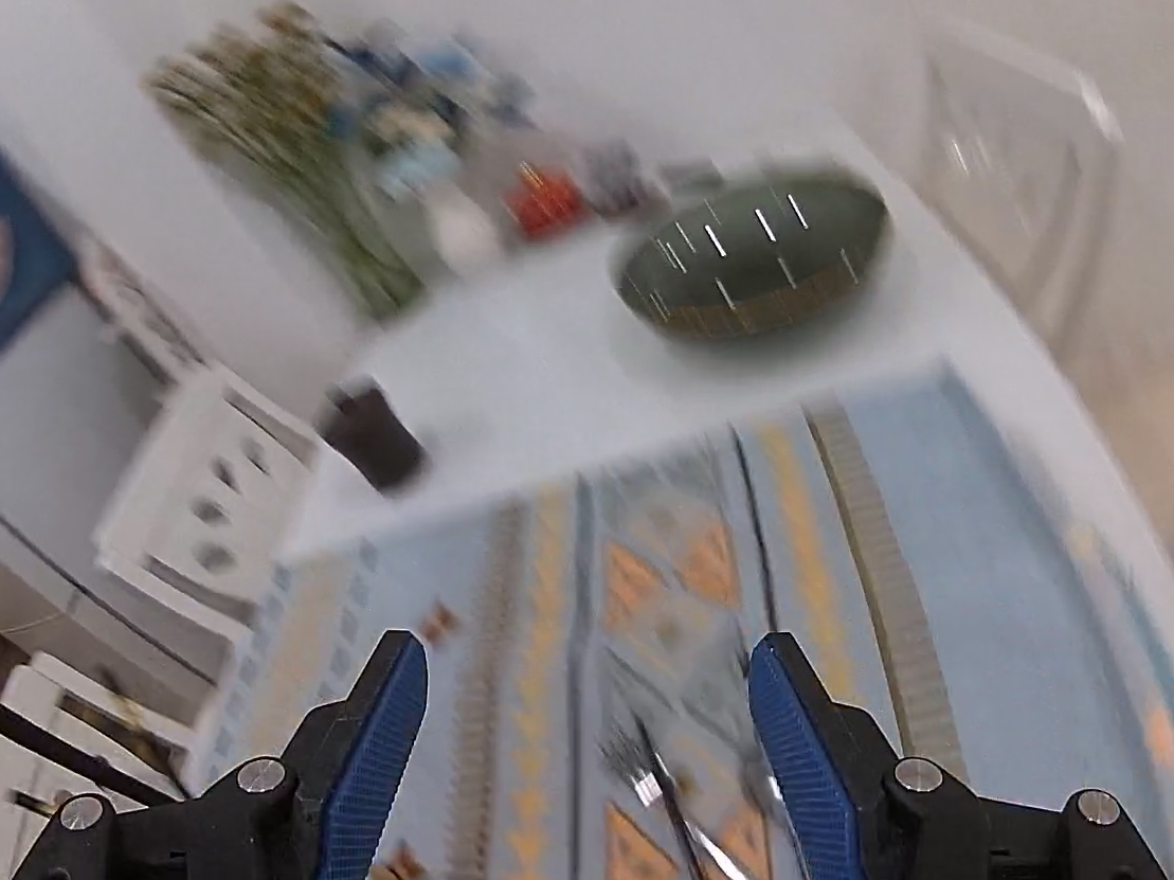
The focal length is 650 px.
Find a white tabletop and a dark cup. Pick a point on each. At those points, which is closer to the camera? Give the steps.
White tabletop: at (533, 365), depth ≈ 69.8 cm
Dark cup: at (374, 440), depth ≈ 60.6 cm
Comparison: 60.6 < 69.8
Answer: dark cup
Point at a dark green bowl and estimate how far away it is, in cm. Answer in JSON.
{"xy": [750, 270], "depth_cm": 58.9}
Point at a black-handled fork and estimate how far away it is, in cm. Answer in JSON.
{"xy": [687, 844], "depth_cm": 30.6}
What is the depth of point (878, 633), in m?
0.334
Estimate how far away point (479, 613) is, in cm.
49.1
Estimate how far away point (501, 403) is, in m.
0.677
